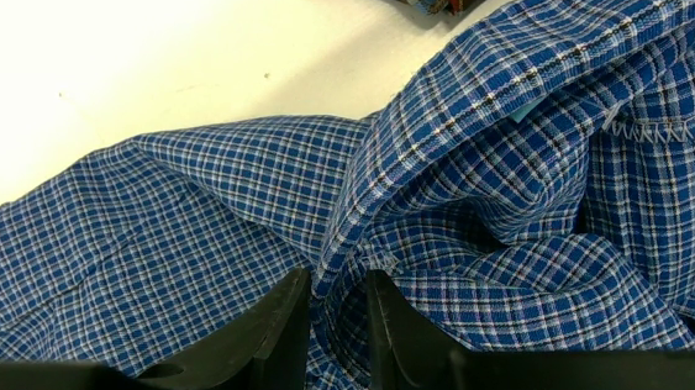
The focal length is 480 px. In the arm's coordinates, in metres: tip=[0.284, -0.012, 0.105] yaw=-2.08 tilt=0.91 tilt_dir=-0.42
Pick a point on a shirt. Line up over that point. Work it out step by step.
Shirt: pixel (578, 224)
Going straight down, the gripper lands at: (336, 280)
Error right in the image ≈ 0.080 m
Error up in the image ≈ 0.017 m
Image right, in the arm's axes = (cos(yaw), sin(yaw)) = (cos(-2.08), sin(-2.08)) = (-0.487, -0.873)
Image up, in the arm's axes = (-sin(yaw), cos(yaw)) = (0.873, -0.487)
Move = error right × image right + error up × image up = 0.080 × (-0.487, -0.873) + 0.017 × (0.873, -0.487) = (-0.024, -0.078) m
Goal = tip + move = (0.284, -0.012) + (-0.024, -0.078) = (0.260, -0.090) m
Distance to move = √((-0.024)² + (-0.078)²) = 0.082 m
Lined up before the move (within 0.02 m)? 0.082 ≥ 0.02, so no
